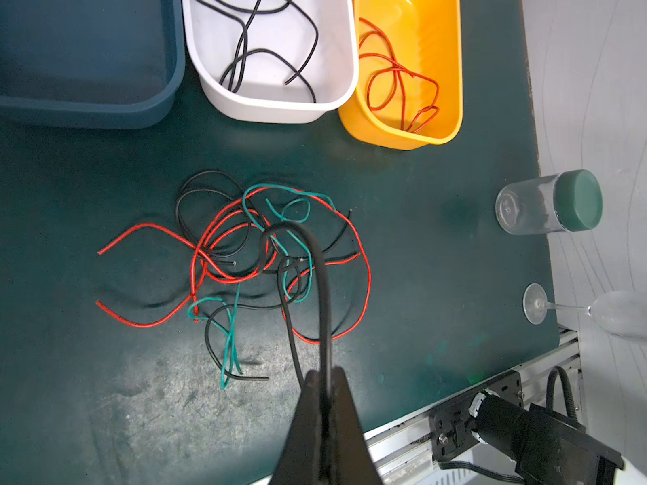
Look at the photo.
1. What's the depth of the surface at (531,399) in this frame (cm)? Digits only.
48.9
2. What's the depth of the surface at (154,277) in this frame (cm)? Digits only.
25.8
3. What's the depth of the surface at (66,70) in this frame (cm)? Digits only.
23.0
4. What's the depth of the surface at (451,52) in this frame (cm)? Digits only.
35.9
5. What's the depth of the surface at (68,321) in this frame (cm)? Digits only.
23.1
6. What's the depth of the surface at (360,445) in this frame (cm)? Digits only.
6.9
